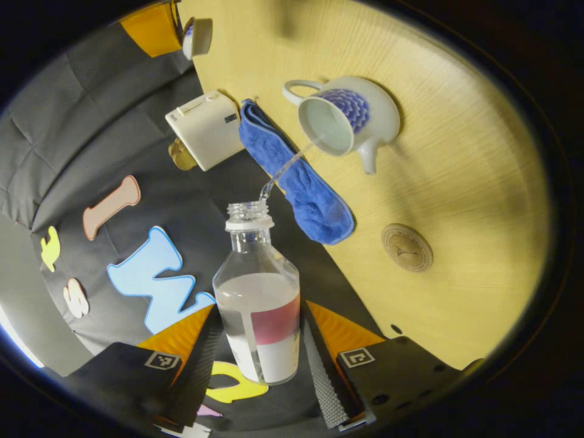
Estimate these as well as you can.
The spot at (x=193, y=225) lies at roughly 48 centimeters from the camera.
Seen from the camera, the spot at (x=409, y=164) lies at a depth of 17 centimeters.
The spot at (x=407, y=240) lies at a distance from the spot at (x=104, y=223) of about 78 centimeters.
